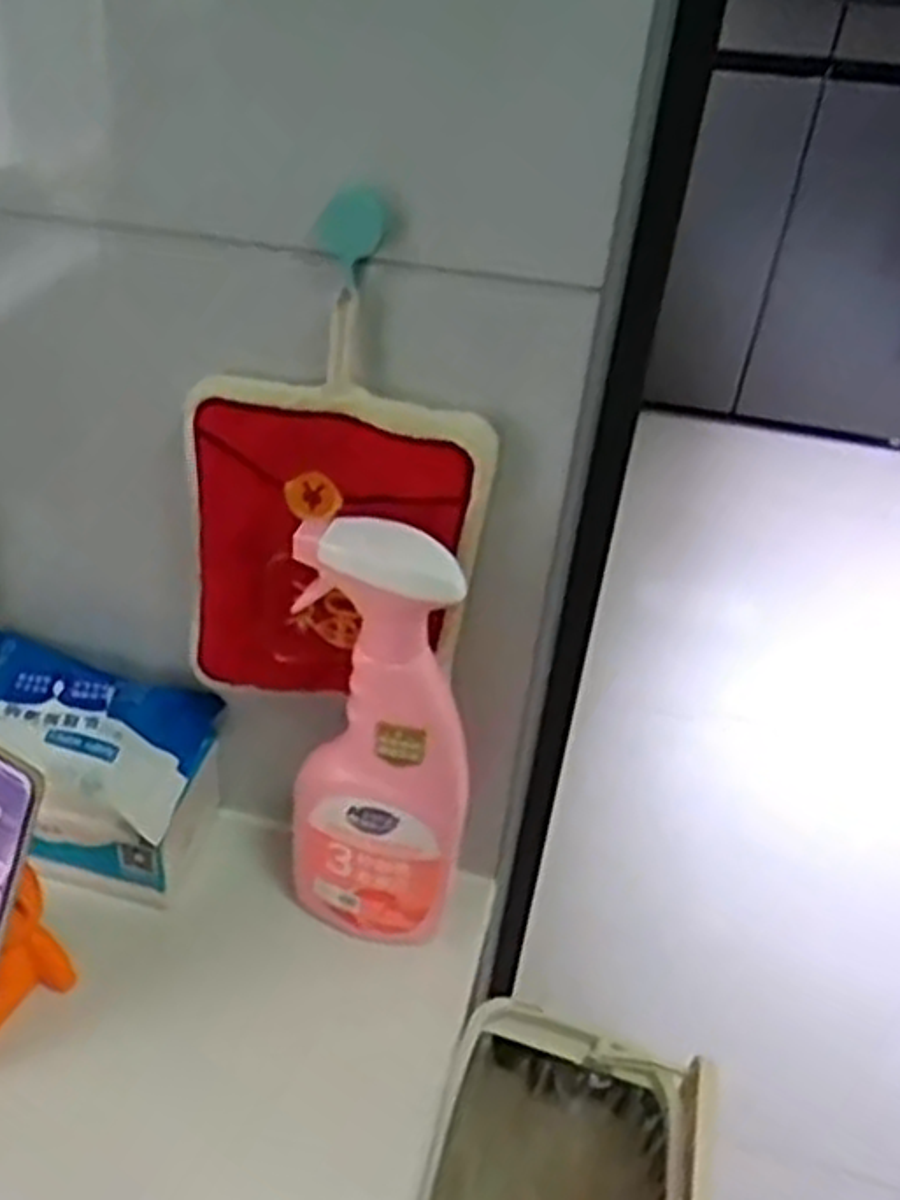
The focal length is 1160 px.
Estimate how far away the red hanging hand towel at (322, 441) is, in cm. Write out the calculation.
Edges: (331, 197), (347, 686)
Actual span ≈ 24.6 cm
Apparent span = √((347 − 331)² + (686 − 197)²) = 489 px
Distance from the camera = focal length × actual span / apparent span = 1160 × 24.6 / 489 = 58.4 cm
